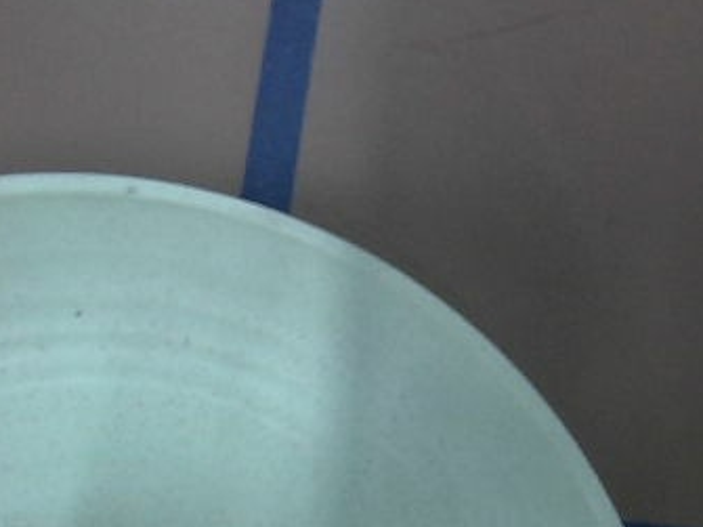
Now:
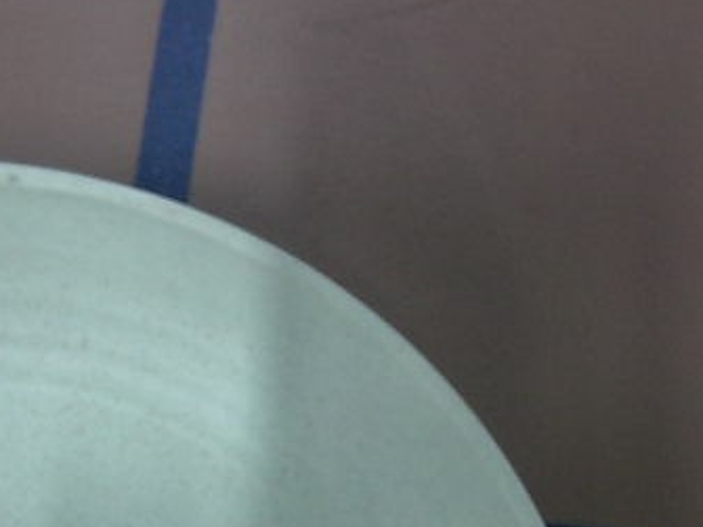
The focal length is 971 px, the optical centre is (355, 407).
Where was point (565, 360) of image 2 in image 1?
[638, 362]
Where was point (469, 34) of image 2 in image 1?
[549, 50]
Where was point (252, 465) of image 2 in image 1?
[340, 457]
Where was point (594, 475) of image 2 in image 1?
[665, 474]
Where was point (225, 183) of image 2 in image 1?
[317, 193]
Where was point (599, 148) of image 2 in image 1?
[674, 159]
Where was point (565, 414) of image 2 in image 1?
[637, 415]
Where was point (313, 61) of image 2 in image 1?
[401, 78]
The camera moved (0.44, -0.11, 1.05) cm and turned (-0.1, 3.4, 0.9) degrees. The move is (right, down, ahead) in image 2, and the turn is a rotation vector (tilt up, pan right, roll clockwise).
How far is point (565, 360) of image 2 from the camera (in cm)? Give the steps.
Same point in image 1: (638, 362)
Lens distortion: small
Without the rotation = (638, 362) rotated by (0.1, -3.4, -0.9) degrees = (576, 357)
Shift in x = 576 - 565 = 11 px
Pixels from centre = 576 - 355 = 221 px
Depth = (focal length * move right - pixels from centre * move ahead) / shift = (971 * 0.44 - 221 * 1.05) / 11 = (427.24 - 232.05) / 11 = 195.19 / 11 = 17.7 cm
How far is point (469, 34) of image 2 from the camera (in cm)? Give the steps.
Same point in image 1: (549, 50)
Lens distortion: small
Without the rotation = (549, 50) rotated by (0.1, -3.4, -0.9) degrees = (484, 49)
Shift in x = 484 - 469 = 15 px
Pixels from centre = 484 - 355 = 129 px
Depth = (focal length * move right - pixels from centre * move ahead) / shift = (971 * 0.44 - 129 * 1.05) / 15 = (427.24 - 135.45) / 15 = 291.79 / 15 = 19.5 cm
